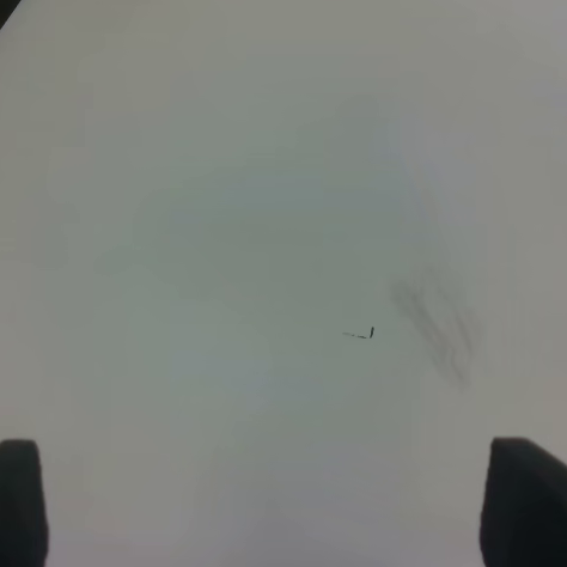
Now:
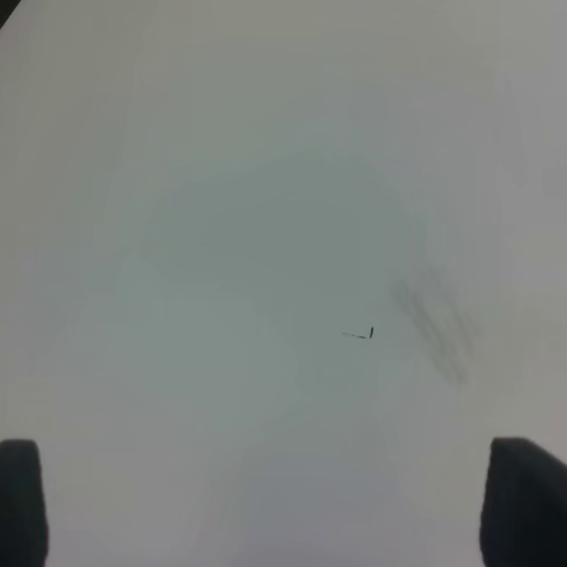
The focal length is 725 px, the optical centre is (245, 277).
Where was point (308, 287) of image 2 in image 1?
[308, 288]
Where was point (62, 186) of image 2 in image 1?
[63, 186]
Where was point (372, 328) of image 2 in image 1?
[372, 328]
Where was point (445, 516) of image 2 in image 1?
[445, 516]
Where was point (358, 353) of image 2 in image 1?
[358, 354]
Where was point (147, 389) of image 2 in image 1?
[148, 390]
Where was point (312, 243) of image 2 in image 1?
[313, 244]
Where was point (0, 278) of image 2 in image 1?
[1, 279]
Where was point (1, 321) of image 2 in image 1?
[2, 322]
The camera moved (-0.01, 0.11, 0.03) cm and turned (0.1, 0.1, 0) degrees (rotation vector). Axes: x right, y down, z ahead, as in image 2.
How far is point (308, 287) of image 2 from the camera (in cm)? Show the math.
Match in image 1: (308, 288)
Lens distortion: small
Without the rotation = (308, 288) rotated by (-0.1, -0.1, 0) degrees = (307, 289)
Disparity in y = 289 - 287 = 2 px, too small to triangulate
Estimated depth ~ 43.5 cm
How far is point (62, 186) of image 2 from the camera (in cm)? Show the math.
Match in image 1: (63, 186)
Lens distortion: small
Without the rotation = (63, 186) rotated by (-0.1, -0.1, 0) degrees = (62, 187)
Disparity in y = 187 - 186 = 1 px, too small to triangulate
Estimated depth ~ 47.6 cm
